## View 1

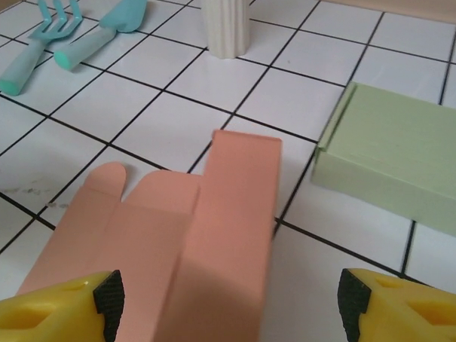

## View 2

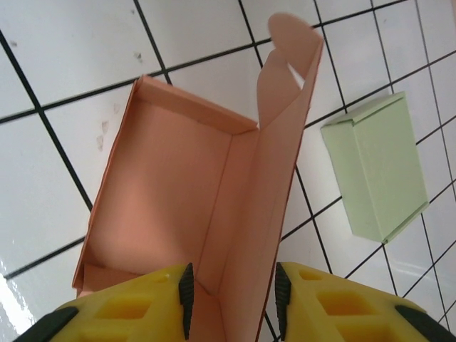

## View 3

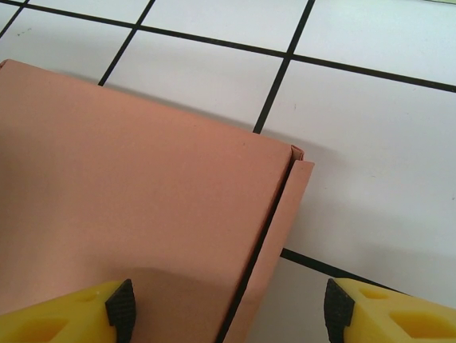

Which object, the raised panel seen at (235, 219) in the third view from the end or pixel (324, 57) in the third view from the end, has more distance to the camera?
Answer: Pixel (324, 57) in the third view from the end.
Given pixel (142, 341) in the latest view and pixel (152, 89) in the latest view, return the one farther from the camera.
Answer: Pixel (152, 89) in the latest view.
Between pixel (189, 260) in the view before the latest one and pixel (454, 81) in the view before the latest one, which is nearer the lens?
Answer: Pixel (189, 260) in the view before the latest one.
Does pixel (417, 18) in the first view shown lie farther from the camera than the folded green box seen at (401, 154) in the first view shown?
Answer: Yep.
